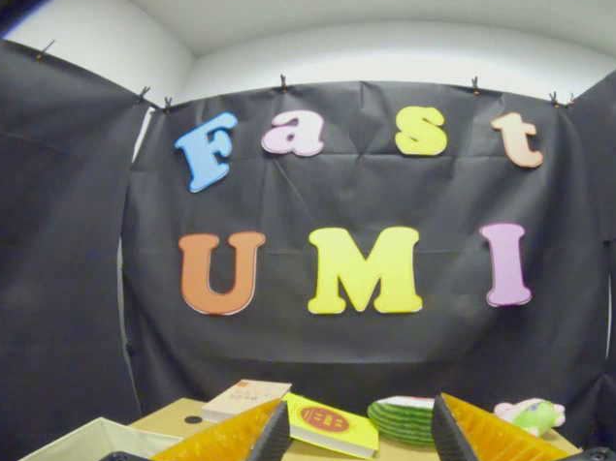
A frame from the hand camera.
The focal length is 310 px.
**Question:** the spot at pixel (341,344) vs the pale flat box at (245,399), which is further away
**Answer:** the spot at pixel (341,344)

**Question:** Which is nearer to the camera, would you say: the spot at pixel (370,168) or the small pink-and-green toy at (534,414)?
**Answer:** the small pink-and-green toy at (534,414)

**Question:** For this image, determine the depth of the spot at pixel (204,239).
**Answer:** 1097 millimeters

**Question:** Which has the lower depth value, the spot at pixel (300,47) or the yellow packet at (332,425)?
**Answer:** the yellow packet at (332,425)

**Question:** Estimate depth: the spot at pixel (301,172).
**Answer:** 1122 millimeters

**Question:** What depth would a depth sensor at the camera report for the spot at pixel (206,217)?
**Answer:** 1133 millimeters

**Question:** depth of the spot at pixel (334,97)
**Answer:** 1210 millimeters

